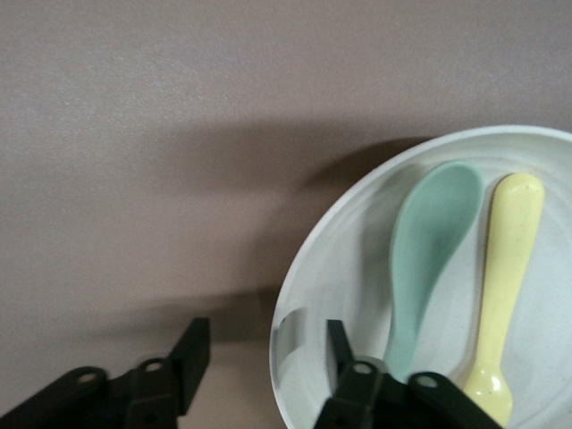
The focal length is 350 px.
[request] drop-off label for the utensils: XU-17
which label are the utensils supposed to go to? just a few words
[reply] label XU-17
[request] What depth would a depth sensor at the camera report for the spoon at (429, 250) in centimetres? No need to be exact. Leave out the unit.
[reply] 16
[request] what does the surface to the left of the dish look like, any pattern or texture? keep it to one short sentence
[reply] it's a plain surface with a faint fine grain and no printed pattern.
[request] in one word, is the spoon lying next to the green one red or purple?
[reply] yellow
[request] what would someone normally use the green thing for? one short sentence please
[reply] it's normally used for scooping up food to eat or stir.
